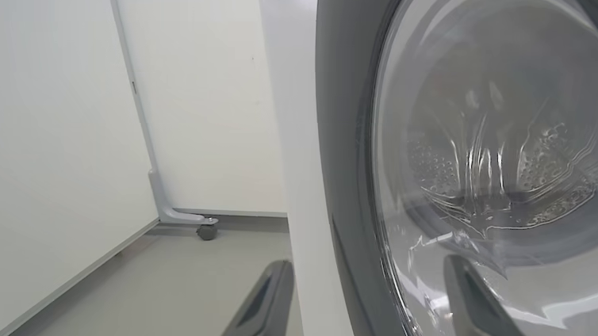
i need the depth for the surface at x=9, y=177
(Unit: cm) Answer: about 83.2 centimeters
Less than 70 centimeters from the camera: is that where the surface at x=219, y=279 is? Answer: no
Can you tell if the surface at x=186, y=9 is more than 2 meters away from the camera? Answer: no
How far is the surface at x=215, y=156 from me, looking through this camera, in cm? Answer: about 122.3 centimeters
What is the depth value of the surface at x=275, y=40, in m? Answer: about 0.444 meters
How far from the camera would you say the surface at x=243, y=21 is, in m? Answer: about 1.057 meters
